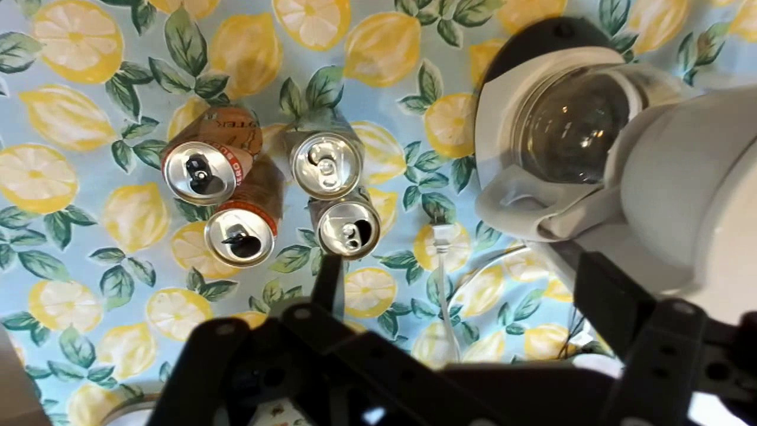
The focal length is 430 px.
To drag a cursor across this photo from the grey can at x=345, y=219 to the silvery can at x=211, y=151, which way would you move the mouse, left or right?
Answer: left
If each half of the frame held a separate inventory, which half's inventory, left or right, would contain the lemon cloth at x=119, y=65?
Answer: left
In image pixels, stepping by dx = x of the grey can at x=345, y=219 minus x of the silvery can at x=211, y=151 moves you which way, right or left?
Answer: right
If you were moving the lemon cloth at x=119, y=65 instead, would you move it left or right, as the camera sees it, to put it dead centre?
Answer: right
